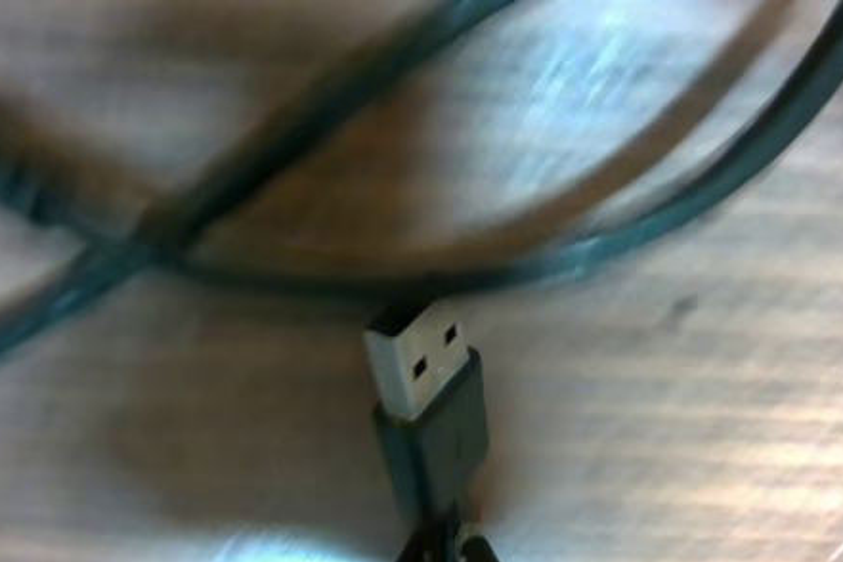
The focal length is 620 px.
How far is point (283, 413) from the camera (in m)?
0.09
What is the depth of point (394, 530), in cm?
9.3
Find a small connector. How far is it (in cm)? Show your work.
Pixel: (429, 413)
Endpoints: (375, 419), (485, 405)
Apparent span = sqrt((485 - 375)^2 + (419 - 405)^2) = 111 px
Actual span: about 1.5 cm
Depth = focal length * actual span / apparent span = 620 * 1.5 / 111 = 8.4 cm
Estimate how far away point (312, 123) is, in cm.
7.4
